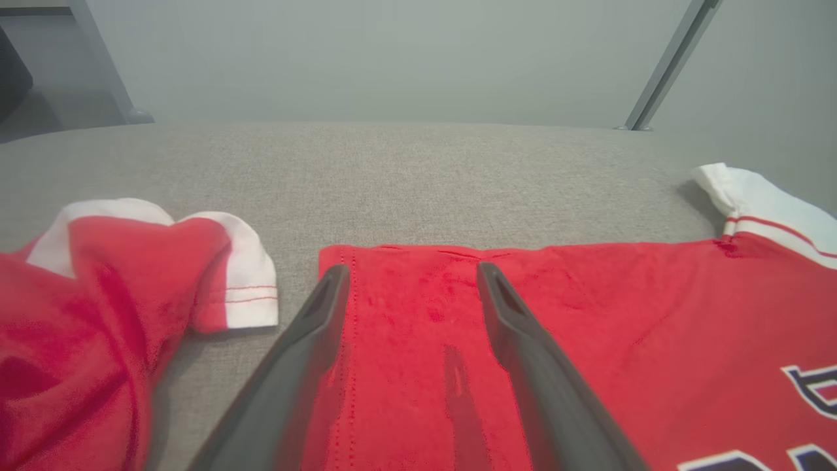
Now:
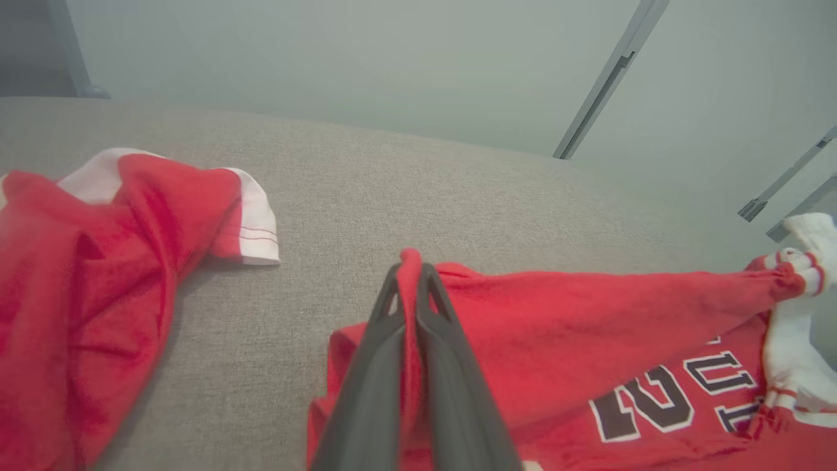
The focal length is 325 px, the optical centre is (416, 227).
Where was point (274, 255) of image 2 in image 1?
[272, 318]
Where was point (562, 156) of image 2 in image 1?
[636, 125]
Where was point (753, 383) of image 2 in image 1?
out of view
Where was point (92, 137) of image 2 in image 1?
[99, 173]
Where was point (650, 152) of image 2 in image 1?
[750, 108]
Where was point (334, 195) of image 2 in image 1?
[351, 218]
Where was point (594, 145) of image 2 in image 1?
[678, 107]
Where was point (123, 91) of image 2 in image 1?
[164, 110]
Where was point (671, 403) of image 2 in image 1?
out of view
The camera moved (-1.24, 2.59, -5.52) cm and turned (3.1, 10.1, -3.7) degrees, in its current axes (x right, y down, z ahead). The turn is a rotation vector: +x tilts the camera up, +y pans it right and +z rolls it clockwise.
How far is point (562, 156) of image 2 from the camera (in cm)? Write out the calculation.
In image 1: (636, 125)
Lens distortion: small
Corrected for the turn = (636, 125) rotated by (-3.1, -10.1, 3.7) degrees = (563, 164)
Parallax in y = 164 − 156 = 8 px, too small to triangulate
Depth ≈ 83.9 cm
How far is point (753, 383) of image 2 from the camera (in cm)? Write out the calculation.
In image 1: out of view, so can't triangulate
Depth ≈ 20.6 cm
